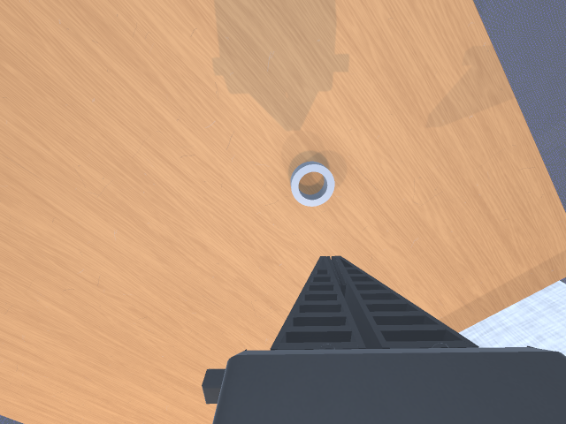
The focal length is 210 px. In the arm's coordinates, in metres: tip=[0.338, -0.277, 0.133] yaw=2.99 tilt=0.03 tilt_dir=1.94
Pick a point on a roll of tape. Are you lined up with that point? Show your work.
Roll of tape: pixel (318, 195)
Going straight down, the gripper lands at: (308, 203)
Gap right in the image ≈ 0.012 m
Gap up in the image ≈ 0.007 m
Image right, in the arm's axes = (cos(yaw), sin(yaw)) = (cos(2.99), sin(2.99)) = (-0.989, 0.151)
Image up, in the arm's axes = (-sin(yaw), cos(yaw)) = (-0.151, -0.989)
Move = gap right * image right + gap up * image up = 0.012 * (-0.989, 0.151) + 0.007 * (-0.151, -0.989) = (-0.013, -0.005) m
Goal = tip + move = (0.338, -0.277) + (-0.013, -0.005) = (0.325, -0.282) m
Length of the move = sqrt((-0.013)^2 + (-0.005)^2) = 0.014 m
Lined up (within 0.02 m)? 0.014 < 0.02, so yes
